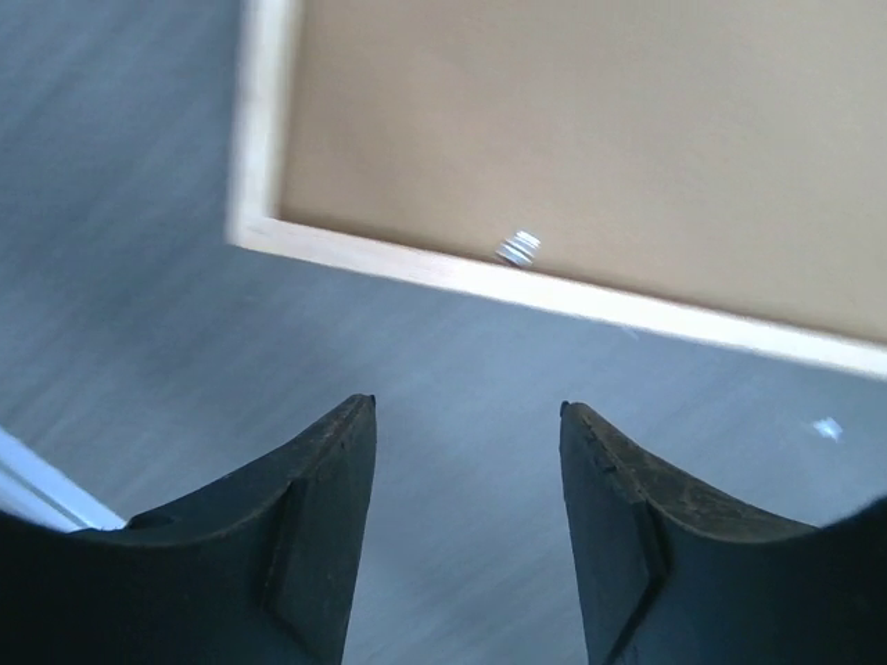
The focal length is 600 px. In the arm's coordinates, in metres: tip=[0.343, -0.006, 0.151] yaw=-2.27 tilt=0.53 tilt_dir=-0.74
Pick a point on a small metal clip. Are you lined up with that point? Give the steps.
Small metal clip: pixel (517, 248)
Where the gripper would land: (461, 278)
Error right in the image ≈ 0.026 m
Error up in the image ≈ 0.013 m
Image right, in the arm's axes = (cos(yaw), sin(yaw)) = (cos(-2.27), sin(-2.27)) = (-0.644, -0.765)
Image up, in the arm's axes = (-sin(yaw), cos(yaw)) = (0.765, -0.644)
Move = error right · image right + error up · image up = 0.026 · (-0.644, -0.765) + 0.013 · (0.765, -0.644) = (-0.007, -0.028) m
Target = tip + move = (0.343, -0.006) + (-0.007, -0.028) = (0.336, -0.034) m
Length of the move = √((-0.007)² + (-0.028)²) = 0.029 m
Lined up (within 0.02 m)? 0.029 ≥ 0.02, so no
